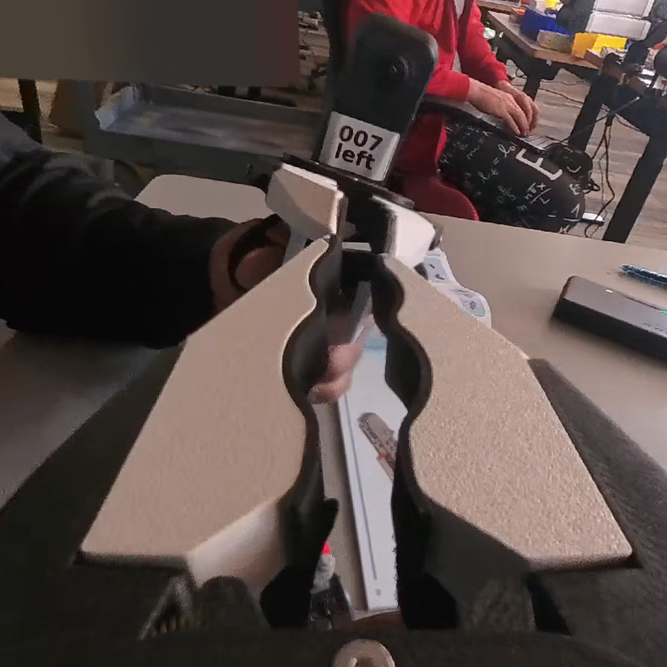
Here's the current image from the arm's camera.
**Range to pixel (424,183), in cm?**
125.2 cm

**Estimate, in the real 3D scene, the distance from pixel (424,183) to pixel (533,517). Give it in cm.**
125.9 cm

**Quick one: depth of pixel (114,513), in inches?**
2.8 in

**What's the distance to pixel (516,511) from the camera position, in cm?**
7.0 cm

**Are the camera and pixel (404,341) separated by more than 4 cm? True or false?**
true

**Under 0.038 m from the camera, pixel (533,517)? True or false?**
false

